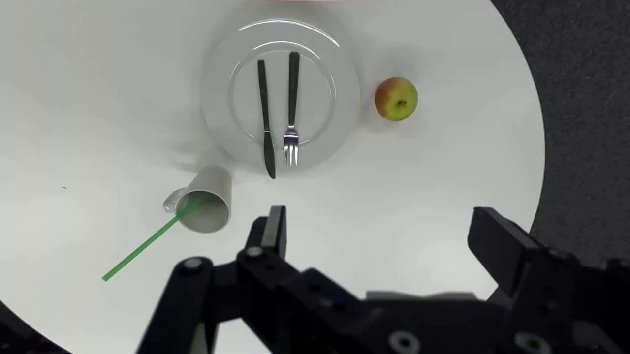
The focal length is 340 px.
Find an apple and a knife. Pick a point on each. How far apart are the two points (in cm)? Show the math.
Apple: at (395, 100), depth ≈ 51.9 cm
Knife: at (264, 108), depth ≈ 56.1 cm
Difference in the image plane ≈ 20.8 cm
Depth difference = 56.1 − 51.9 = 4.2 cm
Distance = √(difference in the image plane² + depth difference²) = √(20.8² + 4.2²) = 21.2 cm
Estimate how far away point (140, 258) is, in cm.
71.8
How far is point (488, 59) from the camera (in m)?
0.550
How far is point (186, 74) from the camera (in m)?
0.536
